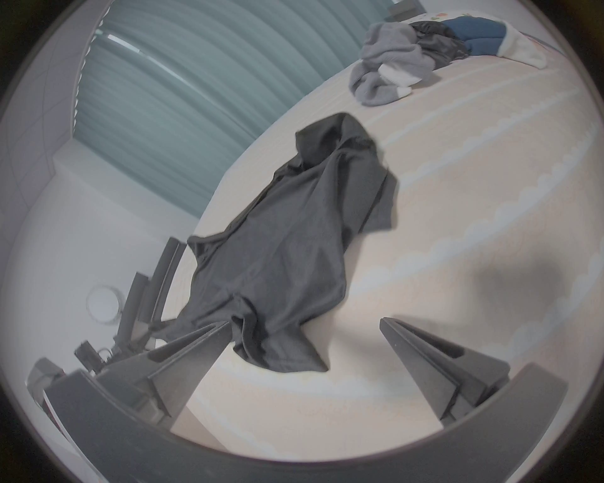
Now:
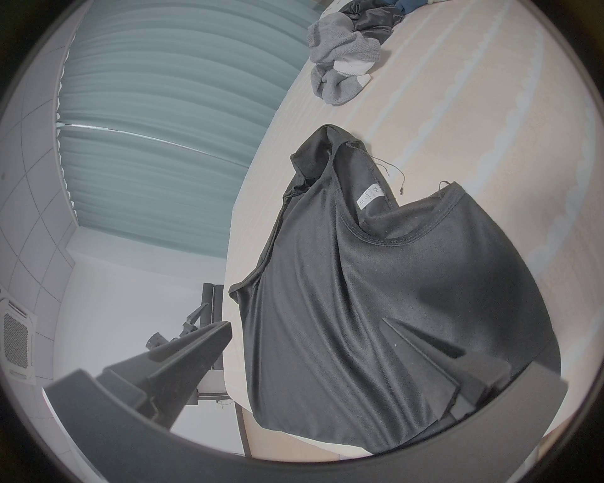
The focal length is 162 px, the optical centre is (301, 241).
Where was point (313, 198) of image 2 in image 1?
[303, 184]
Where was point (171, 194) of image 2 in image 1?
[171, 136]
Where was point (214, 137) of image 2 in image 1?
[235, 96]
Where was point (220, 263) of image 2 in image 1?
[192, 222]
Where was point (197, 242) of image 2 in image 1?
[178, 194]
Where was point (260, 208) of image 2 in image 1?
[249, 179]
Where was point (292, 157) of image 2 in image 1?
[297, 133]
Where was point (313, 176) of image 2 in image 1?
[311, 161]
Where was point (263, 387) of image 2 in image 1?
hidden
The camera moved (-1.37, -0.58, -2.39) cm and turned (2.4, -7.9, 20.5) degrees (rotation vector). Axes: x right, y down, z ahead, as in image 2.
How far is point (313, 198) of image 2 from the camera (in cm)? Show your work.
Same point in image 1: (303, 184)
Lens distortion: small
Corrected for the turn = (303, 184) rotated by (-2.4, 7.9, -20.5) degrees = (306, 190)
Shift in y = 190 - 198 = -8 px, too small to triangulate
Depth ≈ 26.4 cm
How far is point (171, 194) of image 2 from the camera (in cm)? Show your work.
Same point in image 1: (171, 136)
Lens distortion: too large to triangulate
Depth ≈ 146.4 cm
